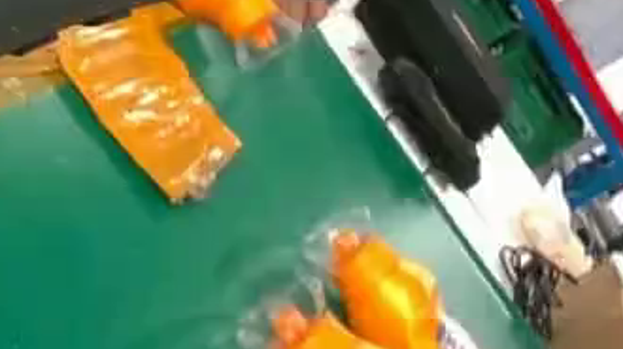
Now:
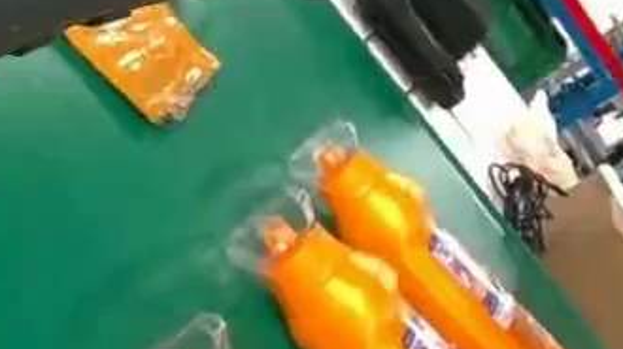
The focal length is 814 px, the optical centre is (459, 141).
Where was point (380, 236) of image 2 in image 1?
[389, 326]
